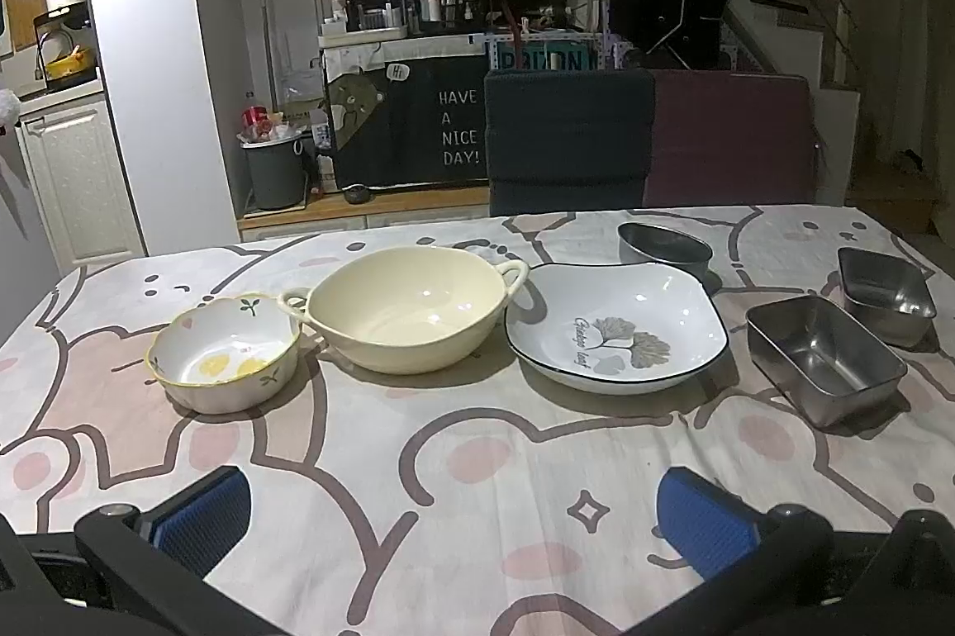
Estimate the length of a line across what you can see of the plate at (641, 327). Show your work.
Physical size: about 19.2 cm
Opposite edges: (506, 329), (724, 328)
Apparent size = sqrt((724 - 506)^2 + (329 - 328)^2) = 218 px
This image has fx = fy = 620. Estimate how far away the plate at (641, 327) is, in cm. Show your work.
Distance = focal length * physical size / apparent size = 620 * 19.2 / 218 = 54.6 cm
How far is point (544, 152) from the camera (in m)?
1.367
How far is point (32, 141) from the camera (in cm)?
205.6
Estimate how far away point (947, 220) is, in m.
2.371
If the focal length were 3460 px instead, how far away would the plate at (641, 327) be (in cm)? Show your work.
Distance = focal length * physical size / apparent size = 3460 * 19.2 / 218 = 304.7 cm
